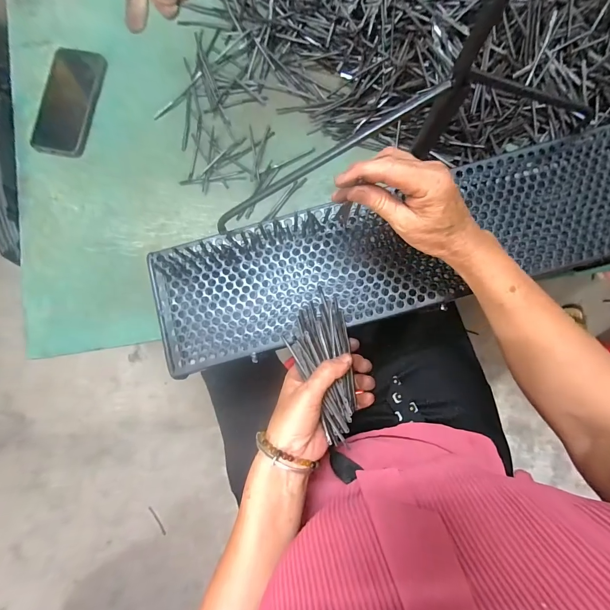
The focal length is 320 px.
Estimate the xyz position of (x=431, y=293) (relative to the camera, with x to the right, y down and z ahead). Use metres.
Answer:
(0.137, -0.012, 0.347)

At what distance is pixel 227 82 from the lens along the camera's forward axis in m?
0.478

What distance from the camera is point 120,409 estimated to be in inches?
40.16

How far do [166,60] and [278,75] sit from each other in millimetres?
173

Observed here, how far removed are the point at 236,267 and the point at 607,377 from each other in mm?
353

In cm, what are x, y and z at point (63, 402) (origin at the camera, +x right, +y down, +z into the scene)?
(-78.6, 31.7, 103.9)

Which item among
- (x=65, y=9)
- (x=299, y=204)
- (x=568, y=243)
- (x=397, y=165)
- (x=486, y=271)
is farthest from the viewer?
(x=65, y=9)

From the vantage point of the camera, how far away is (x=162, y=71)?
482mm

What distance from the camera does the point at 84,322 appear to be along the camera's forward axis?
44.5 cm

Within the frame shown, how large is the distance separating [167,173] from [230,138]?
10.5 cm

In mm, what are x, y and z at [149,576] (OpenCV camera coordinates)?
(-494, 860, 1011)

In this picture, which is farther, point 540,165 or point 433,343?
point 433,343

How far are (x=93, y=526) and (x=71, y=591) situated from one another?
0.206 meters

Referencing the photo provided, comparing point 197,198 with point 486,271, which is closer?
point 486,271

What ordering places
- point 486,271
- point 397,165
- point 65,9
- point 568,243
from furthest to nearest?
point 65,9, point 568,243, point 486,271, point 397,165

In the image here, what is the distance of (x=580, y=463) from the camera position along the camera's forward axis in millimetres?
286

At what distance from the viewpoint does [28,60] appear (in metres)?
0.484

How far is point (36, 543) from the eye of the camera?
1010mm

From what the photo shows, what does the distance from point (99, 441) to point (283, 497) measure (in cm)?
99.3

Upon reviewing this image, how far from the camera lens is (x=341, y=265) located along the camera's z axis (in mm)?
354

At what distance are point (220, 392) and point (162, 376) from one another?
58.3 cm

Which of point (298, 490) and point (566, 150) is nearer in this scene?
point (298, 490)

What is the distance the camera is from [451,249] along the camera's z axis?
11.02 inches
